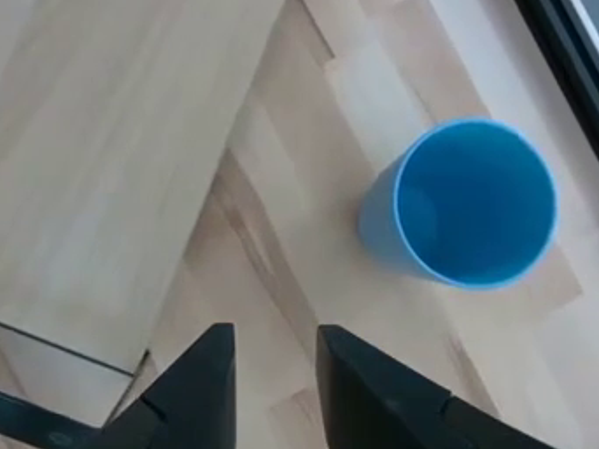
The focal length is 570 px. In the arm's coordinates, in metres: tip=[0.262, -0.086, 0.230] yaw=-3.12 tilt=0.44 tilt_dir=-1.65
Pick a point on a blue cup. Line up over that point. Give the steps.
Blue cup: at (466, 206)
Where the gripper would land: (236, 311)
Gap right in the image ≈ 0.133 m
Gap up in the image ≈ 0.062 m
Image right, in the arm's axes = (cos(yaw), sin(yaw)) = (cos(-3.12), sin(-3.12)) = (-1.000, -0.022)
Image up, in the arm's axes = (-sin(yaw), cos(yaw)) = (0.022, -1.000)
Move = gap right · image right + gap up · image up = 0.133 · (-1.000, -0.022) + 0.062 · (0.022, -1.000) = (-0.132, -0.065) m
Goal = tip + move = (0.262, -0.086) + (-0.132, -0.065) = (0.130, -0.151) m
Length of the move = √((-0.132)² + (-0.065)²) = 0.147 m
Lined up already (within 0.02 m)? 0.147 ≥ 0.02, so no
